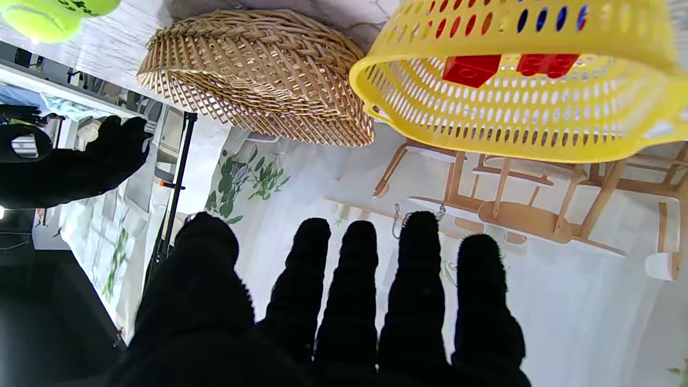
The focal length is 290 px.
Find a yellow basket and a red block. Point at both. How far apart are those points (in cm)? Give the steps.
Yellow basket: at (586, 117), depth ≈ 21.3 cm
Red block: at (469, 70), depth ≈ 21.7 cm
Offset across the image ≈ 9.2 cm
Depth offset = 21.7 - 21.3 = 0.4 cm
Distance = sqrt(offset across the image^2 + depth offset^2) = sqrt(9.2^2 + 0.4^2) = 9.2 cm
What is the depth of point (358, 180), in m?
0.781
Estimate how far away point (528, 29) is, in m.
0.115
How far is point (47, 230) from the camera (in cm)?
331.6
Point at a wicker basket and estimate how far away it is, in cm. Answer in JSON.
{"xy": [251, 66], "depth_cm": 23.0}
